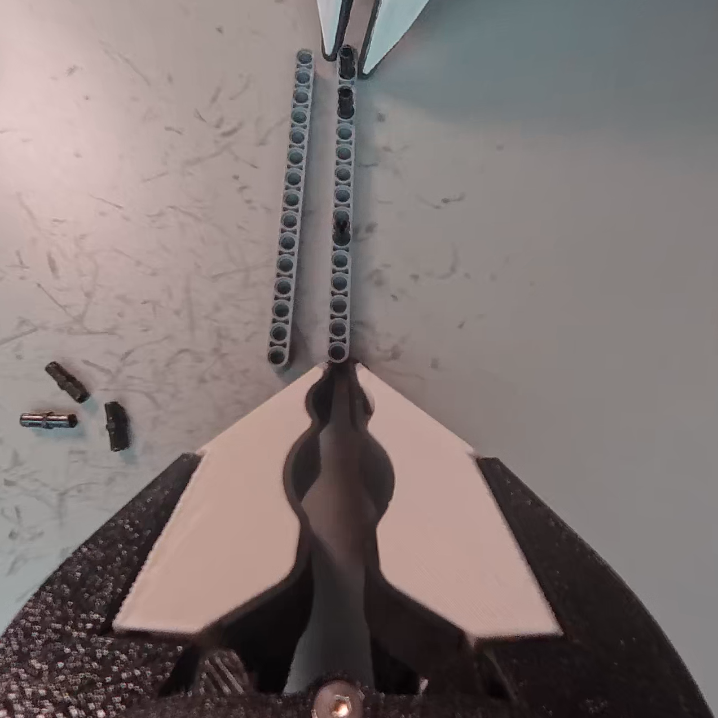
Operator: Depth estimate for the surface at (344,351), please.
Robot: Approximately 15.2 centimeters.
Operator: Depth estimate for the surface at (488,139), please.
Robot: Approximately 18.3 centimeters.
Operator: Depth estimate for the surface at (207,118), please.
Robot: Approximately 18.1 centimeters.
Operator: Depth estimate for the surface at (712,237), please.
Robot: Approximately 17.5 centimeters.
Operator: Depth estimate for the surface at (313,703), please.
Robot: Approximately 4.8 centimeters.
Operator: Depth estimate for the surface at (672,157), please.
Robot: Approximately 18.4 centimeters.
